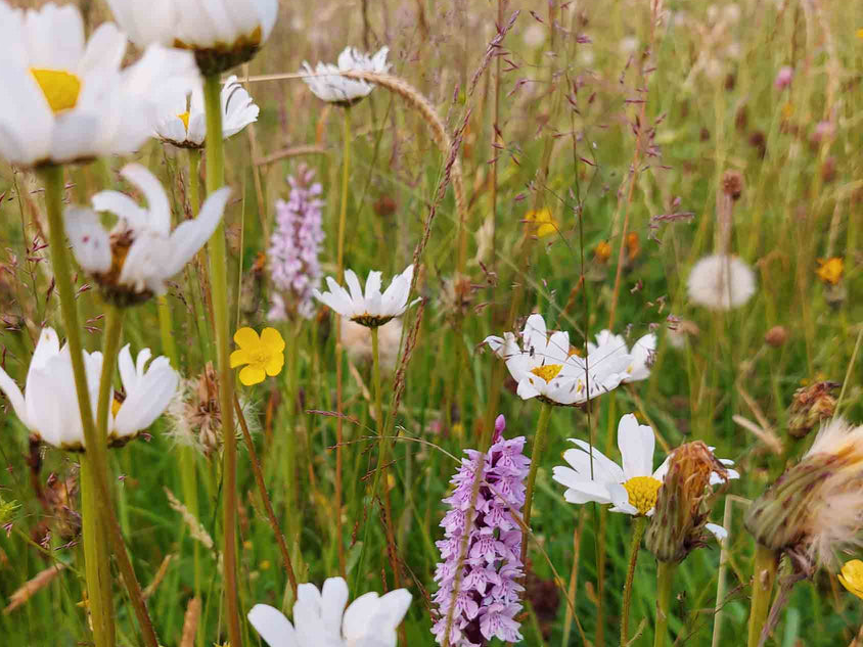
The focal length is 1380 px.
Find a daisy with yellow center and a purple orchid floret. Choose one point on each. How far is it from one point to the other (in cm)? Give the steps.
Daisy with yellow center: pixel (624, 476), depth ≈ 39.0 cm
Purple orchid floret: pixel (482, 558), depth ≈ 36.8 cm
Offset in the image plane ≈ 4.6 cm
Depth offset = 39.0 − 36.8 = 2.2 cm
Total distance = √(offset in the image plane² + depth offset²) = √(4.6² + 2.2²) = 5.1 cm
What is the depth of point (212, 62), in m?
0.279
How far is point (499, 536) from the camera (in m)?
0.378
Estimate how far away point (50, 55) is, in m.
0.270
